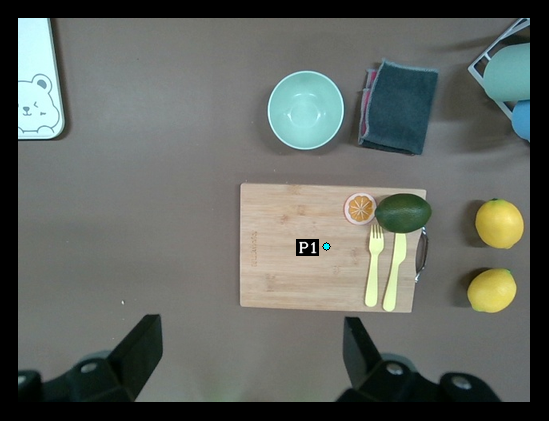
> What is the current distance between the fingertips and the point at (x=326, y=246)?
41.4 centimetres.
